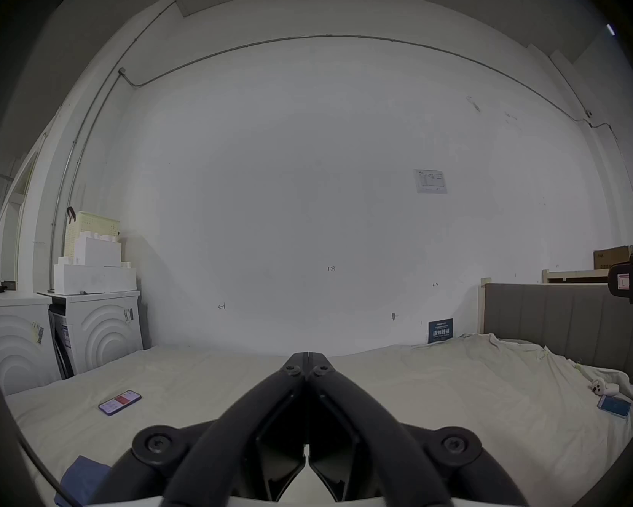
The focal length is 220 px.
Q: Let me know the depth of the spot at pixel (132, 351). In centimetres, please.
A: 90.5 cm
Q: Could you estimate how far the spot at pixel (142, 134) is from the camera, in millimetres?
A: 1318 mm
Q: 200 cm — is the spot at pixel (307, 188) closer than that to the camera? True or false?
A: true
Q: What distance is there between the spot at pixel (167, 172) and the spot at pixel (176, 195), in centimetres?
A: 24.1 cm
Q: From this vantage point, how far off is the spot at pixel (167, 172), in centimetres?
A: 125.7 cm
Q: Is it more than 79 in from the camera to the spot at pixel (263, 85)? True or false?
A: false
